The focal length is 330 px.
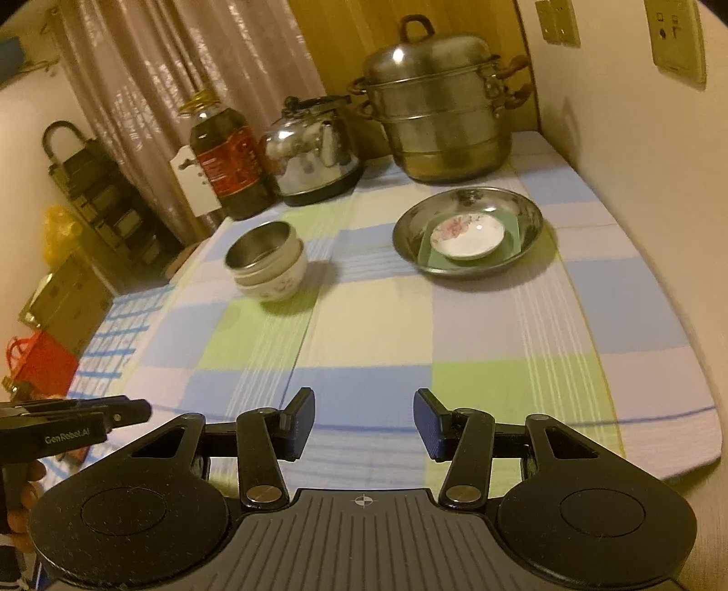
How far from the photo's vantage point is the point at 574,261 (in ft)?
1.21

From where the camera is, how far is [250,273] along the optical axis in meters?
0.44

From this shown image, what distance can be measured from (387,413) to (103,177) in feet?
8.56

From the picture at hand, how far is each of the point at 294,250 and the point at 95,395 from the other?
1.16m

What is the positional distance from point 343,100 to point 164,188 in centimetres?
188.4

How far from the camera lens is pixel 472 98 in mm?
467

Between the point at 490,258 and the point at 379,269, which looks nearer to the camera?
the point at 490,258

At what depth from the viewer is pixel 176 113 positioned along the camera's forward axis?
151.7 cm

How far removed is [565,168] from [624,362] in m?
0.44

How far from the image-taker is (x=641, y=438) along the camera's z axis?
0.20 metres

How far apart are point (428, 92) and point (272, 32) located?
1.36 m

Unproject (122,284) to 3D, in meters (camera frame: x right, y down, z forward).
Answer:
(-1.601, -0.207, 1.848)

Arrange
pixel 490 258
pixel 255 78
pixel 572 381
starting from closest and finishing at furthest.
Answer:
pixel 572 381, pixel 490 258, pixel 255 78

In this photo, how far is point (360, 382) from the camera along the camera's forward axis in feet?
1.18

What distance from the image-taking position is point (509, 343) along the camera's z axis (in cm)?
32.7

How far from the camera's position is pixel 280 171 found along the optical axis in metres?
0.71

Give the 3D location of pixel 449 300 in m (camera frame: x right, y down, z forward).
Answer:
(0.103, -0.018, 0.397)

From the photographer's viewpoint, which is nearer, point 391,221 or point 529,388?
point 529,388

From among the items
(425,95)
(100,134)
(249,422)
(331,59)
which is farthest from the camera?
(100,134)

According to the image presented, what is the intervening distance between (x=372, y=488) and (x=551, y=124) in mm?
783

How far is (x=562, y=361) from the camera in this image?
0.947ft

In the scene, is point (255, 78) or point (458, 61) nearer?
point (458, 61)

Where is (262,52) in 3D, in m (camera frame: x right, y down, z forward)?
(-0.501, -1.312, 1.269)
